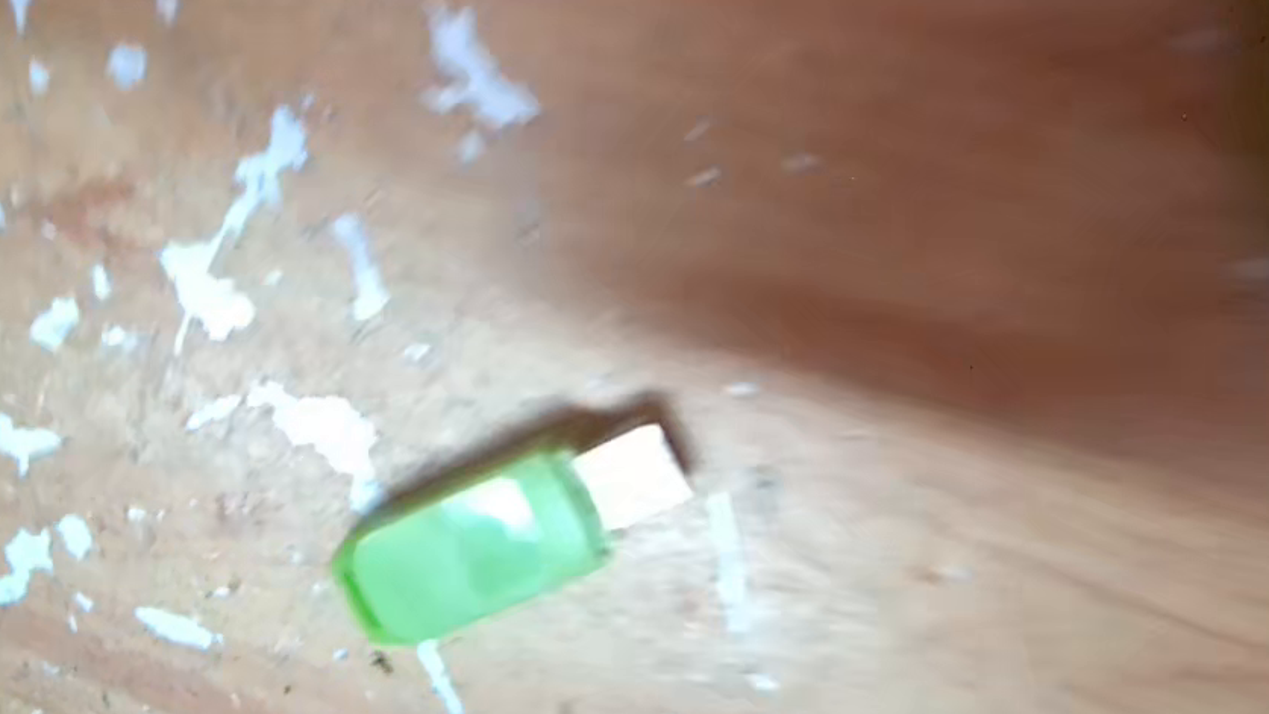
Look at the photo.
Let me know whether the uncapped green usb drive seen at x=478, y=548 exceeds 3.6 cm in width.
No
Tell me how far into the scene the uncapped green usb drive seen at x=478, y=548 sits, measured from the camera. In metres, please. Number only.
0.154
